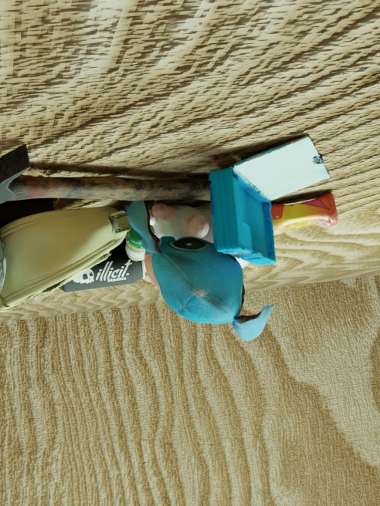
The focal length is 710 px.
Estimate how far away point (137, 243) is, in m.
1.07
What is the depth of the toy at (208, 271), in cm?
89.2
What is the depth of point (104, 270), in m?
1.17
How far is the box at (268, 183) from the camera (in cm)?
84.2
